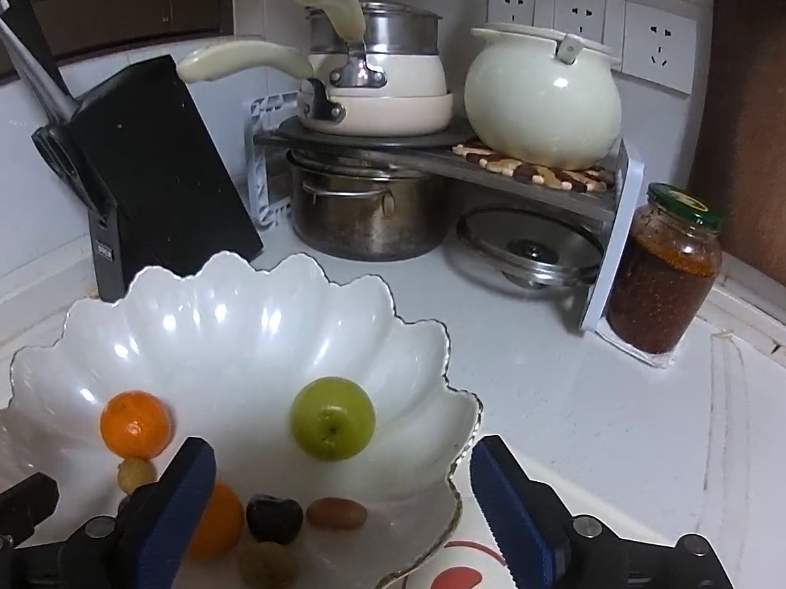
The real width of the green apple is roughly 0.047 meters.
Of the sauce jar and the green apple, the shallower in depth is the green apple.
